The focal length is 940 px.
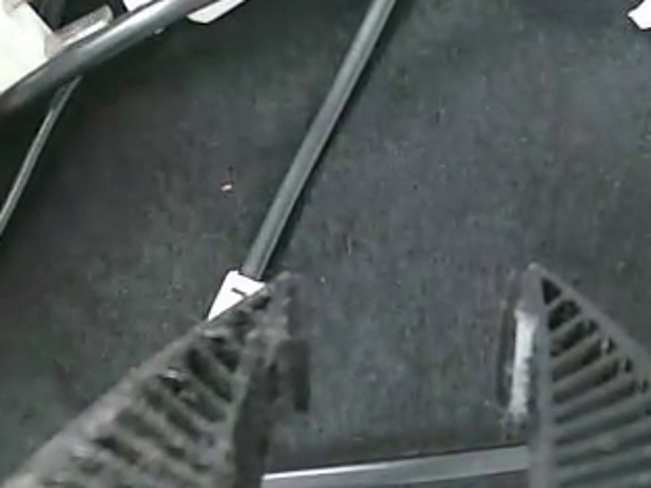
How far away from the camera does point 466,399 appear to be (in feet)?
0.647

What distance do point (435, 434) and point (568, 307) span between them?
78 mm

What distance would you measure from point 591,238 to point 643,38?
43mm

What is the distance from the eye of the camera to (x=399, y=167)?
0.645 feet

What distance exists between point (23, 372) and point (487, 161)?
0.348 ft

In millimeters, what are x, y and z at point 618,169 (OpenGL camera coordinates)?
(61, 15, -193)

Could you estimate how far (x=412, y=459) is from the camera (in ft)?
0.650

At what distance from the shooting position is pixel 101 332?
0.664ft

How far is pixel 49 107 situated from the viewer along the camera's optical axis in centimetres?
20.0

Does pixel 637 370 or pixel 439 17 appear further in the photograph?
pixel 439 17

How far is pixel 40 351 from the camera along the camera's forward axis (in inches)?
8.01

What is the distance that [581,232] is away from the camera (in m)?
0.194

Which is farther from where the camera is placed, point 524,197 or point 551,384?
point 524,197

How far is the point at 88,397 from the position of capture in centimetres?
20.3

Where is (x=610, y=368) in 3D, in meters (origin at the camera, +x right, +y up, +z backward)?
(0.034, -0.015, -0.114)

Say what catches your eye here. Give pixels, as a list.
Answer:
- black cords (334,109)

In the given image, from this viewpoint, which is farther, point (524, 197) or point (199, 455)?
point (524, 197)
